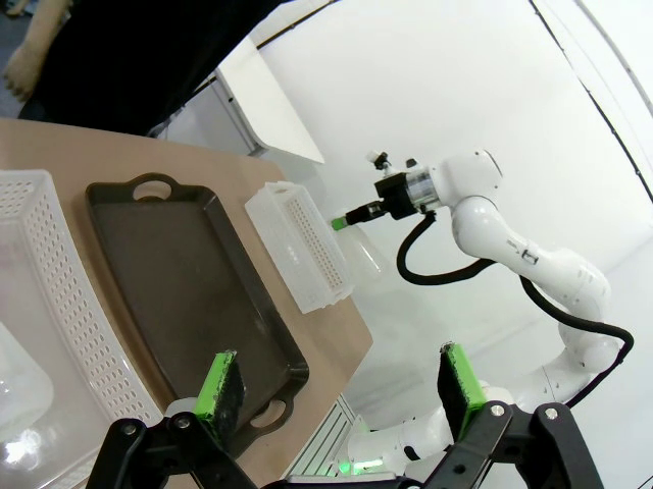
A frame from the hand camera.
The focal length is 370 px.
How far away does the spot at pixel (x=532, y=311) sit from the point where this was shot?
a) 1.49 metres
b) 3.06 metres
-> a) 1.49 metres
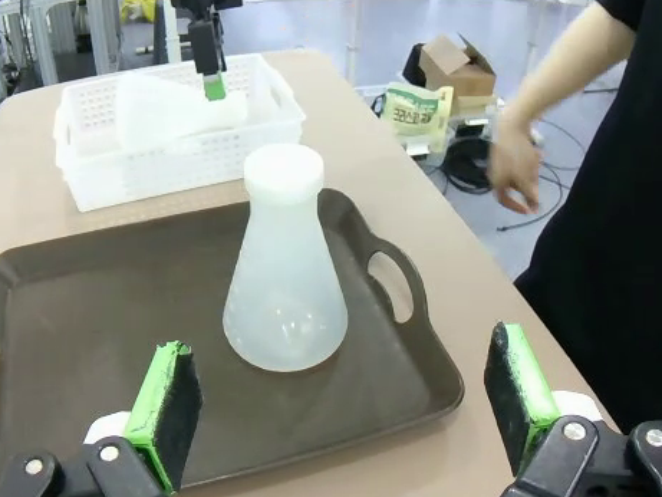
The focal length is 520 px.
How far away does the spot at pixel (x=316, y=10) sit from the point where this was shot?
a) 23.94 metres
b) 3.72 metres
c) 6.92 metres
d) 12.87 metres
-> b) 3.72 metres
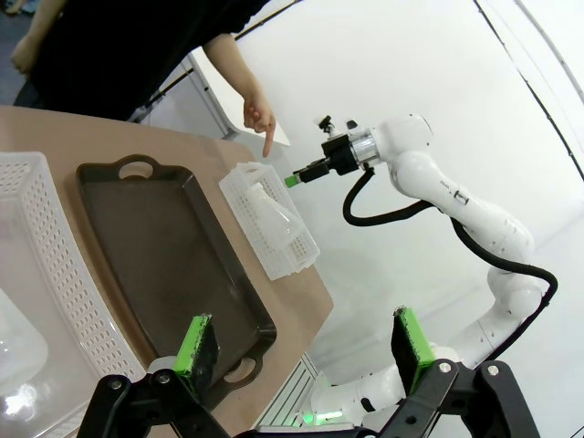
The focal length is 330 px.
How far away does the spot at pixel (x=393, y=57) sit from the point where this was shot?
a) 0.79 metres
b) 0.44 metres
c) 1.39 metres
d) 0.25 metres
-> c) 1.39 metres
